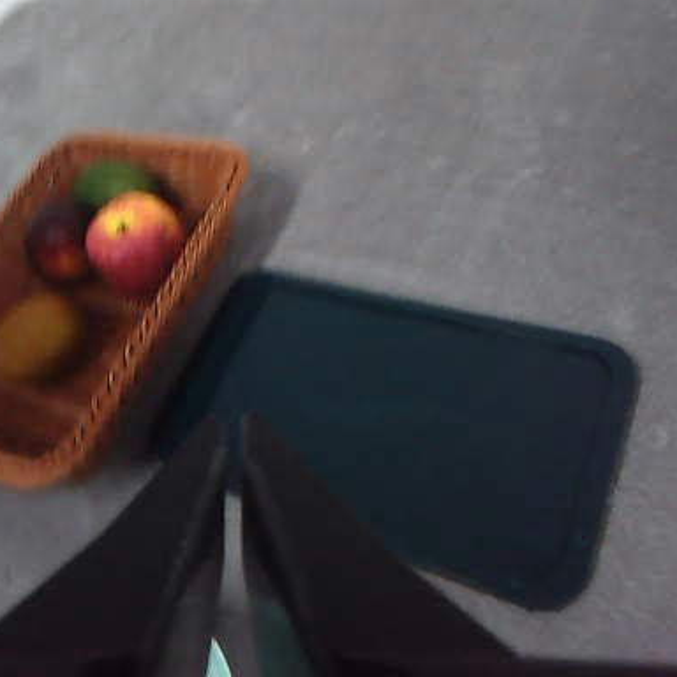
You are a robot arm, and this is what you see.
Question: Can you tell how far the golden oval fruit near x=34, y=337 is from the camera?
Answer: The camera sees the golden oval fruit near x=34, y=337 at a depth of 558 millimeters.

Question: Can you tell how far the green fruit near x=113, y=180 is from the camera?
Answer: The camera sees the green fruit near x=113, y=180 at a depth of 611 millimeters.

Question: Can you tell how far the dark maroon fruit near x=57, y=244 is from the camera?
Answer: The camera sees the dark maroon fruit near x=57, y=244 at a depth of 590 millimeters.

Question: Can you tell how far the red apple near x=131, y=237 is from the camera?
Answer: The camera sees the red apple near x=131, y=237 at a depth of 550 millimeters.

